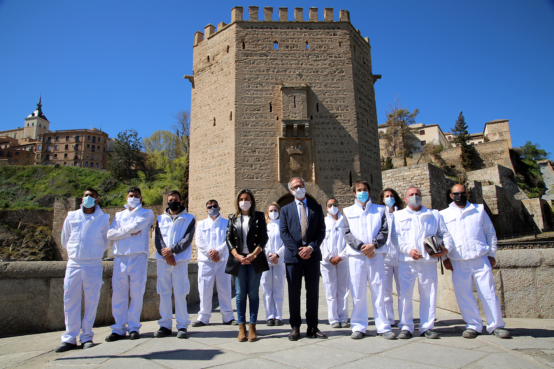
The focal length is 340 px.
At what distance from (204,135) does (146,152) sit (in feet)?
113

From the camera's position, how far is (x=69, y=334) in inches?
151

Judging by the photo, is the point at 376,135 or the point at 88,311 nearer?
the point at 88,311

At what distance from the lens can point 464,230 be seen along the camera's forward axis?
4.16 m

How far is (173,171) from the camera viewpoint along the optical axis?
128 ft

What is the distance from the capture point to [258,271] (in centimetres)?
404

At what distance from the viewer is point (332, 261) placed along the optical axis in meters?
4.87

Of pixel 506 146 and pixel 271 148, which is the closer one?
pixel 271 148

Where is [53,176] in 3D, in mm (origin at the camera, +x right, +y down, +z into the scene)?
(-26280, -965, 39688)

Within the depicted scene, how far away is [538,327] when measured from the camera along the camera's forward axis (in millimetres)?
4199

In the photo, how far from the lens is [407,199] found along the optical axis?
4.41m

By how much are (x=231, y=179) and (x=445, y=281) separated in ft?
29.2

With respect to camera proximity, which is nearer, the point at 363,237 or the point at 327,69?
the point at 363,237

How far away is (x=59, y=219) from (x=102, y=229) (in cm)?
2876

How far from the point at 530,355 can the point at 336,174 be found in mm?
10714

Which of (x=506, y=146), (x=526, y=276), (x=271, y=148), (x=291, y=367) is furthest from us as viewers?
(x=506, y=146)

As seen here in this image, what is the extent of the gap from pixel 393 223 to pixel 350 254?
718 millimetres

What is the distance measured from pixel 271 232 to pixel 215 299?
2.63 m

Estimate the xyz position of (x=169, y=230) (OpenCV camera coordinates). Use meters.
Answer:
(-1.47, 0.63, 4.61)

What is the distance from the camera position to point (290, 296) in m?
4.05

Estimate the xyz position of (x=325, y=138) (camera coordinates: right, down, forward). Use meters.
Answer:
(1.96, -1.90, 13.77)

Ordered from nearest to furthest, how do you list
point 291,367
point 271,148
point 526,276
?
point 291,367 < point 526,276 < point 271,148

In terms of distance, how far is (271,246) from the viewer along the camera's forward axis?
5.73 meters
